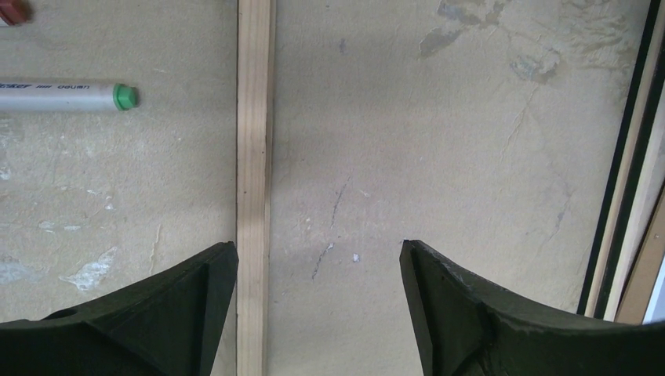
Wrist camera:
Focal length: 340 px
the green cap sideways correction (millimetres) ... left by 96
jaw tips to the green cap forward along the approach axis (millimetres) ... 64
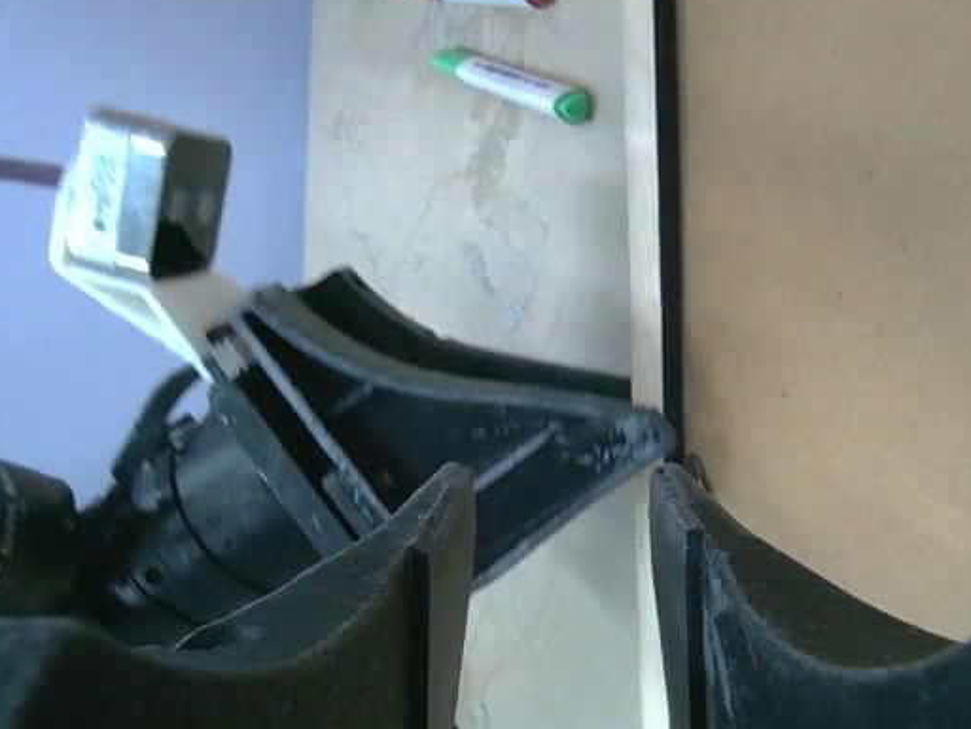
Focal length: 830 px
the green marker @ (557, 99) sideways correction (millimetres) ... left by 3
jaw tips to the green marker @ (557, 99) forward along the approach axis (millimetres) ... 191
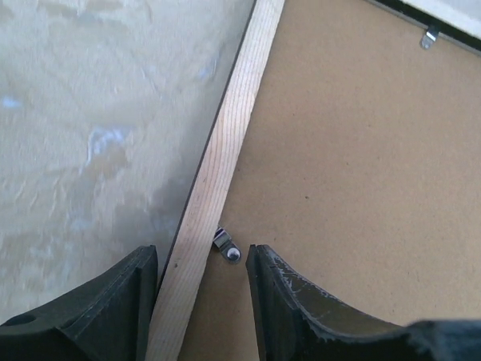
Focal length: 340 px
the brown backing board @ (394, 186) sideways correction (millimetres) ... right by 106
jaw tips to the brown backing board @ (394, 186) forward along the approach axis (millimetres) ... 55
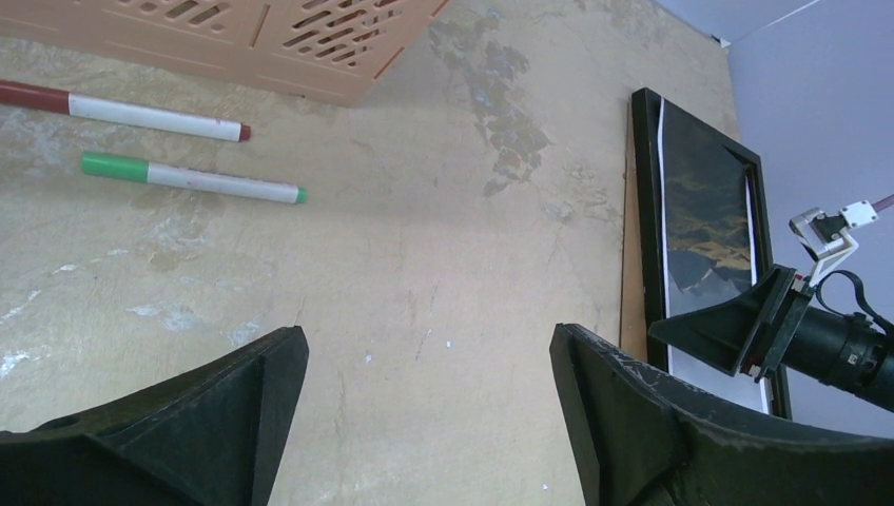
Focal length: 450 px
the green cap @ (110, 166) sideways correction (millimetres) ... left by 184
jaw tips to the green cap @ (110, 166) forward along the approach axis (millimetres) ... 125
